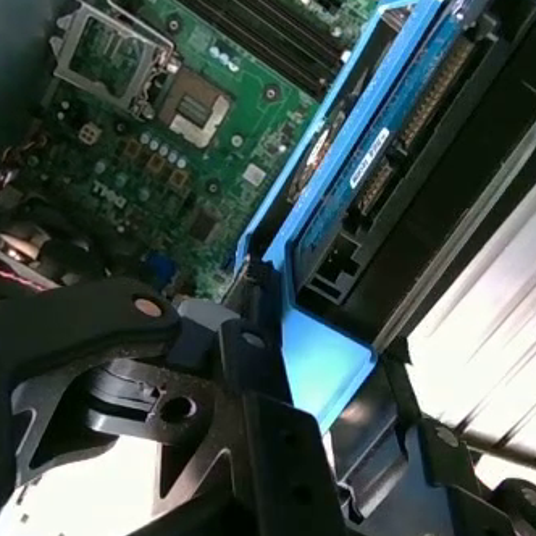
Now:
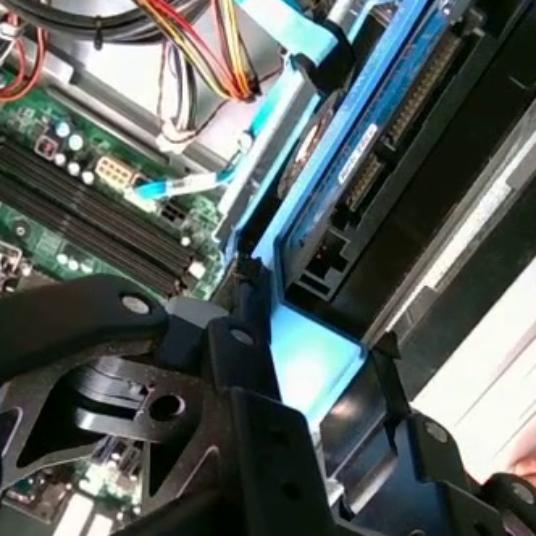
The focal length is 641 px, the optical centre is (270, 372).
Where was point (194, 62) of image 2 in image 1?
out of view
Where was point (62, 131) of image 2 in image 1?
out of view
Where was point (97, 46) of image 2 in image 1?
out of view
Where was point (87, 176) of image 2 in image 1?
out of view
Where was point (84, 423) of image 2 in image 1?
moved
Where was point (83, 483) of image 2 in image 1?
hidden
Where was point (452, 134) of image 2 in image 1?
moved
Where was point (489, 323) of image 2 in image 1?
out of view
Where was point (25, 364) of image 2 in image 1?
on the gripper
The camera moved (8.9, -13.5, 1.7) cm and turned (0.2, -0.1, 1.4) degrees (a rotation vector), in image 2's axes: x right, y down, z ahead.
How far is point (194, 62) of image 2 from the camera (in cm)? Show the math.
In image 1: out of view, so can't triangulate
Depth by eye ≈ 29.5 cm
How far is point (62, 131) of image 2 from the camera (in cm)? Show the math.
In image 1: out of view, so can't triangulate
Depth by eye ≈ 35.8 cm
